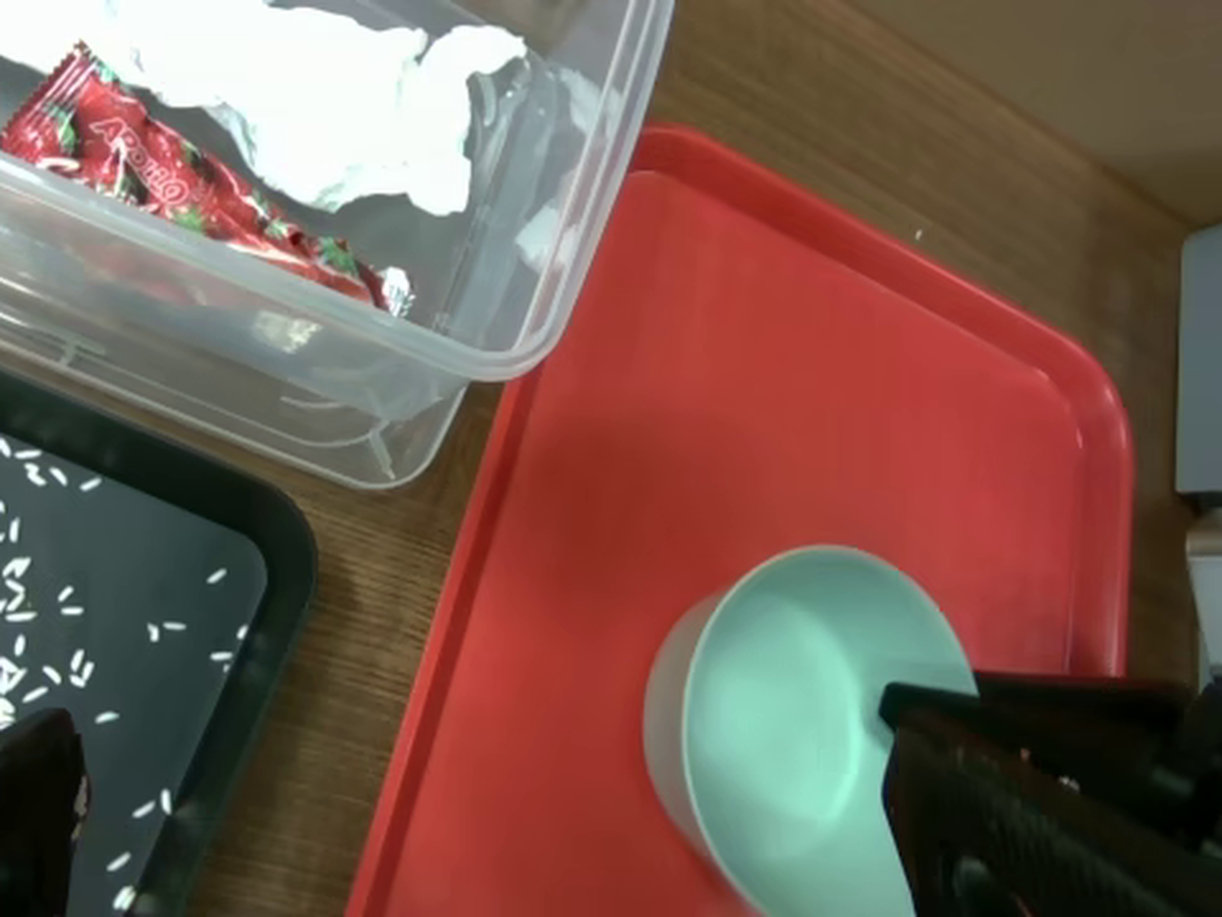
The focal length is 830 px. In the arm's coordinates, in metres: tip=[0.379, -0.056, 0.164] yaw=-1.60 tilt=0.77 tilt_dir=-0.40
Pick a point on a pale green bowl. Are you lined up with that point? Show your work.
Pale green bowl: pixel (795, 714)
Spot straight below the gripper: (302, 699)
Gap right in the image ≈ 0.178 m
Gap up in the image ≈ -0.006 m
Image right, in the arm's axes = (cos(yaw), sin(yaw)) = (cos(-1.60), sin(-1.60)) = (-0.029, -1.000)
Image up, in the arm's axes = (-sin(yaw), cos(yaw)) = (1.000, -0.029)
Move = gap right × image right + gap up × image up = 0.178 × (-0.029, -1.000) + (-0.006) × (1.000, -0.029) = (-0.011, -0.178) m
Target = tip + move = (0.379, -0.056) + (-0.011, -0.178) = (0.368, -0.234) m
Distance to move = √((-0.011)² + (-0.178)²) = 0.178 m
Lined up (within 0.02 m)? 0.178 ≥ 0.02, so no
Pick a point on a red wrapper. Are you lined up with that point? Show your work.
Red wrapper: pixel (161, 174)
Spot straight below the gripper: (302, 699)
Gap right in the image ≈ -0.056 m
Gap up in the image ≈ 0.161 m
Image right, in the arm's axes = (cos(yaw), sin(yaw)) = (cos(-1.60), sin(-1.60)) = (-0.029, -1.000)
Image up, in the arm's axes = (-sin(yaw), cos(yaw)) = (1.000, -0.029)
Move = gap right × image right + gap up × image up = -0.056 × (-0.029, -1.000) + 0.161 × (1.000, -0.029) = (0.163, 0.051) m
Target = tip + move = (0.379, -0.056) + (0.163, 0.051) = (0.542, -0.005) m
Distance to move = √(0.163² + 0.051²) = 0.171 m
Lined up (within 0.02 m)? 0.171 ≥ 0.02, so no
